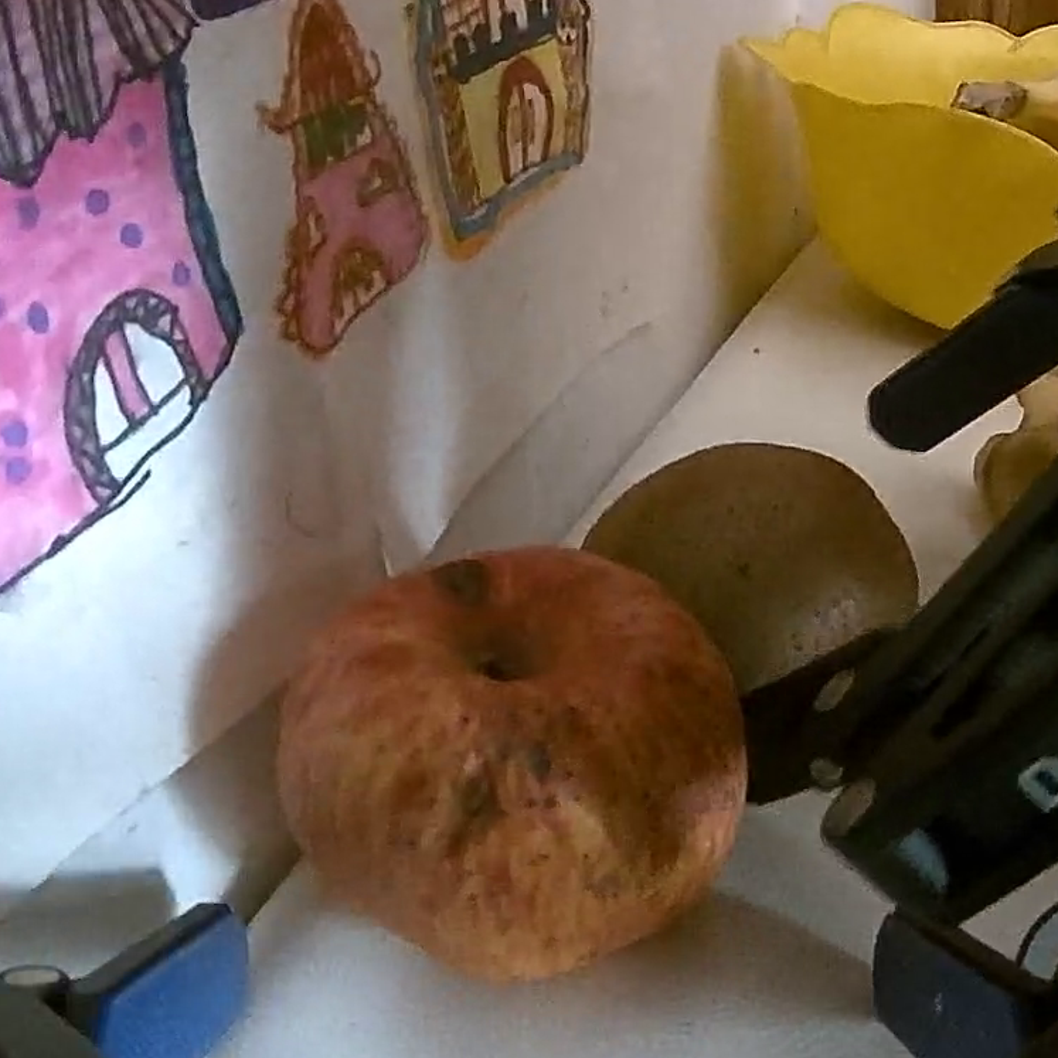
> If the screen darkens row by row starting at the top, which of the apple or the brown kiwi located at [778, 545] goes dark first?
The brown kiwi.
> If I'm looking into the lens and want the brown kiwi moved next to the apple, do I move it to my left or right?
Right.
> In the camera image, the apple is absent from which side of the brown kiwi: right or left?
Right.
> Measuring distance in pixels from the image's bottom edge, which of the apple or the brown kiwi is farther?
The brown kiwi.
